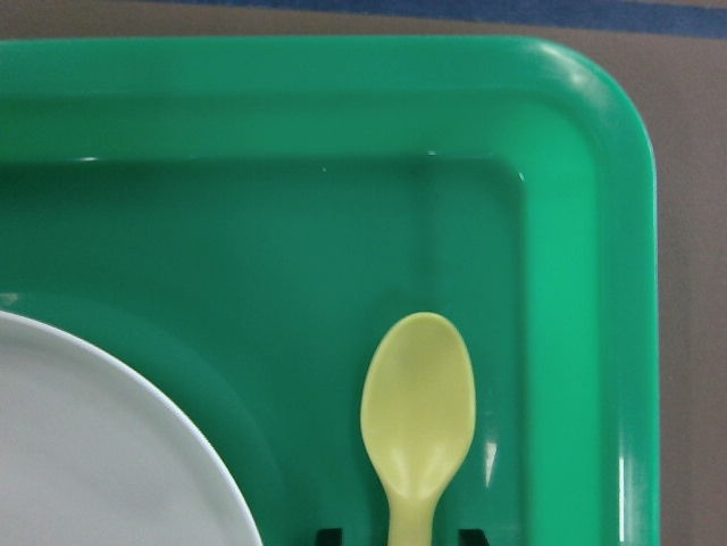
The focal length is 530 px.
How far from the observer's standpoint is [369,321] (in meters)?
0.16

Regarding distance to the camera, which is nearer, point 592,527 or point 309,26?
point 592,527

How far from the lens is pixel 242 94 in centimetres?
13.3

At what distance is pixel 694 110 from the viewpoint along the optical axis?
0.17m

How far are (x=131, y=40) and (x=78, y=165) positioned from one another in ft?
0.15

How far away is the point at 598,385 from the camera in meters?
0.14

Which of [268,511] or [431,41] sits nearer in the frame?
[431,41]

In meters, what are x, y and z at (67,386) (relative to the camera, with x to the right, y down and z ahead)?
(-0.085, 0.032, 0.152)

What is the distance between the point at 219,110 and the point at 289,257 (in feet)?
0.15

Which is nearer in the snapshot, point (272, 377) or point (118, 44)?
point (118, 44)

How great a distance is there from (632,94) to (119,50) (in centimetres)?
15.0

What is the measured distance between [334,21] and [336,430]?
0.13 meters

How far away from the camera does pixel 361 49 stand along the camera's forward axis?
0.433 ft

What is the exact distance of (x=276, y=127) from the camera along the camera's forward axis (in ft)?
0.48

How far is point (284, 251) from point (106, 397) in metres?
0.07

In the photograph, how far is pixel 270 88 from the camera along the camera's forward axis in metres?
0.13

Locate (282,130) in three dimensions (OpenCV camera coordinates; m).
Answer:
(-0.023, -0.040, 0.147)

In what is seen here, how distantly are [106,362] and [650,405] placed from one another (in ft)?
0.47

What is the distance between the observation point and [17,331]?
0.14m

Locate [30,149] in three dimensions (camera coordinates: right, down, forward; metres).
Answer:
(-0.096, -0.036, 0.152)

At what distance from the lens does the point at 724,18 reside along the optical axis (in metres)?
0.17
